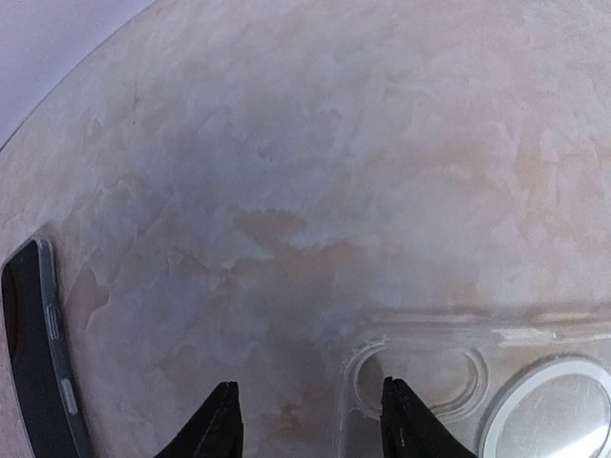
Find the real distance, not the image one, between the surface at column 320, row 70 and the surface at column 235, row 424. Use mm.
About 134 mm.
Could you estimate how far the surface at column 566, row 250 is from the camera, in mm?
About 89 mm.
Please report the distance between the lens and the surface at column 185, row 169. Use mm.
About 142 mm.
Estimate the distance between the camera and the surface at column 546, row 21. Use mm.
About 104 mm.
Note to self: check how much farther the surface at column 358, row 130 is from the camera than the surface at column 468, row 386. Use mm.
About 29 mm.
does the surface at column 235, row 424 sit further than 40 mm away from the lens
Yes.
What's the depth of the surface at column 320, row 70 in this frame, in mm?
About 132 mm.
